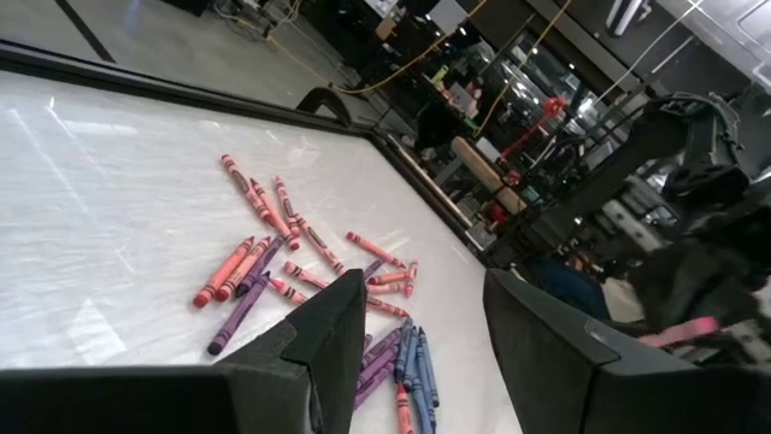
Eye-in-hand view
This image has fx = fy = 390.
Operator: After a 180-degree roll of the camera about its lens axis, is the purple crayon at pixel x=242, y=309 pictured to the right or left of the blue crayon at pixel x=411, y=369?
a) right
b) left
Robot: a)
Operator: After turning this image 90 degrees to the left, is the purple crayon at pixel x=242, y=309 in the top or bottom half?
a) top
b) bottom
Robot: b)
